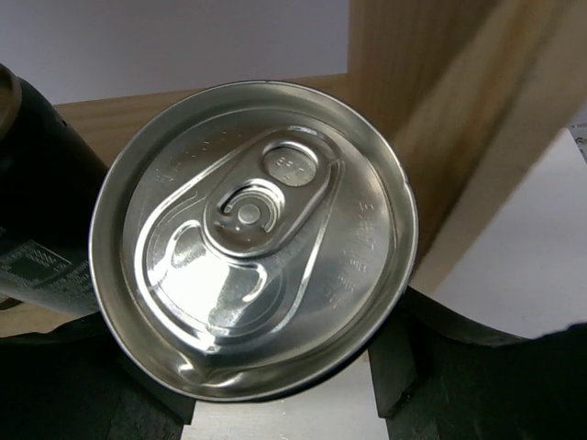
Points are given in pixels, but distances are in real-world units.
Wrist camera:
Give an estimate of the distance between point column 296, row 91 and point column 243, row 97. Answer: Around 1.6 cm.
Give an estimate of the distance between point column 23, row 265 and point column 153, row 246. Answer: Around 4.8 cm.
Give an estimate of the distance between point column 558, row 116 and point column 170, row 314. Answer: Around 9.4 cm.
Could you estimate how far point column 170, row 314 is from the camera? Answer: 8.5 cm, roughly.
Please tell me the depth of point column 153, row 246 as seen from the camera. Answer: Point column 153, row 246 sits about 9.1 cm away.
